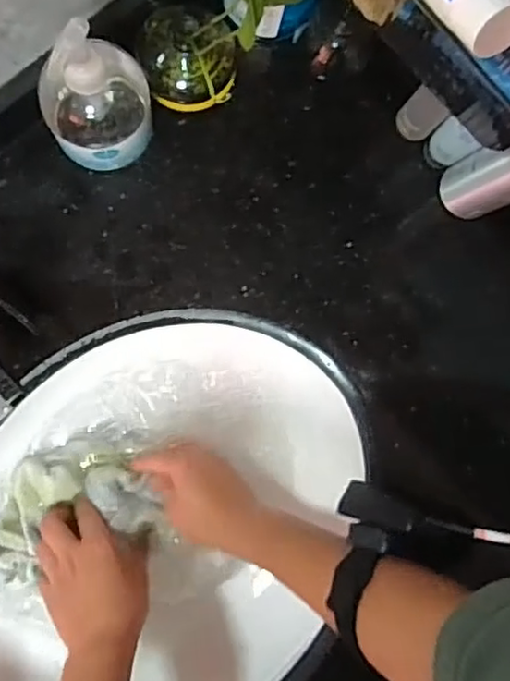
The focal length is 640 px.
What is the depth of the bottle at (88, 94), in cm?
48.3
